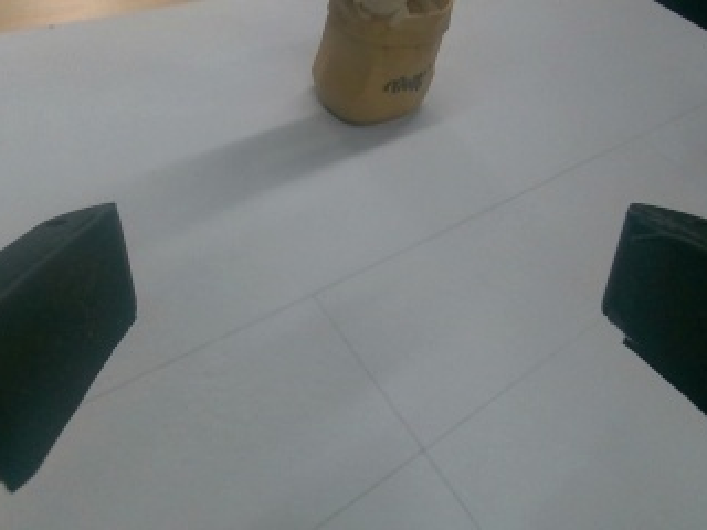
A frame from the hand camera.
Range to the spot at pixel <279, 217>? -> 27.8 cm
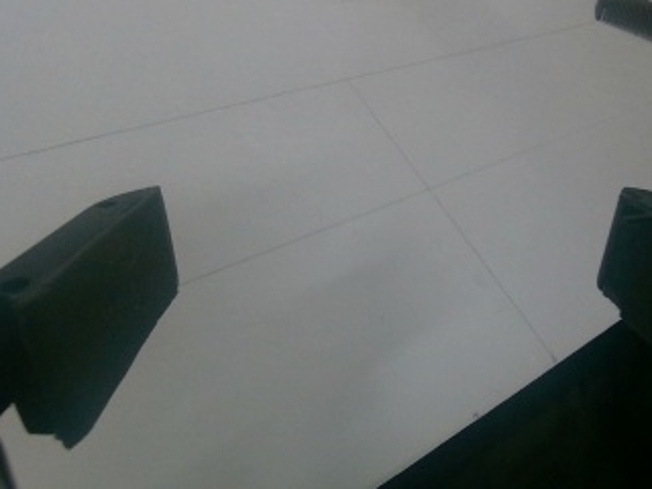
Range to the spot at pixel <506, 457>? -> 17.3 cm
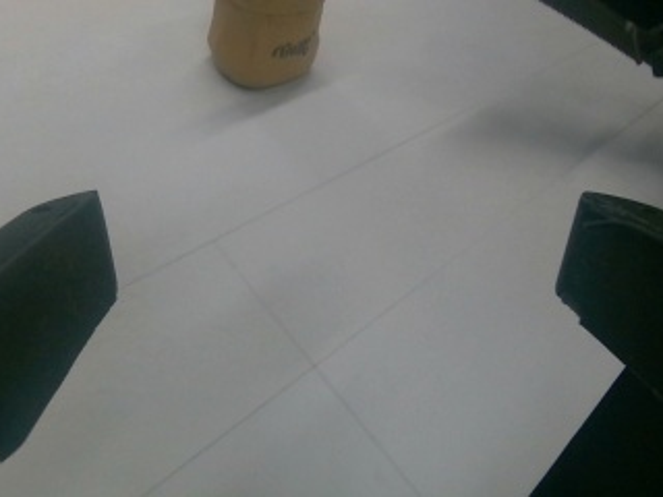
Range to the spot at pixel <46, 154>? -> 26.7 cm
